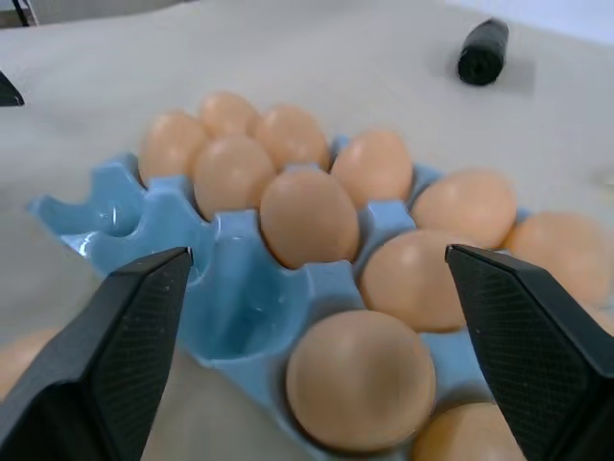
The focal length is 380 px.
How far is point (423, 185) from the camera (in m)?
0.185
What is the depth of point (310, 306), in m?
0.130
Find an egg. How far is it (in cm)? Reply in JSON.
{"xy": [360, 379], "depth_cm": 10.3}
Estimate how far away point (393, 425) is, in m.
0.101
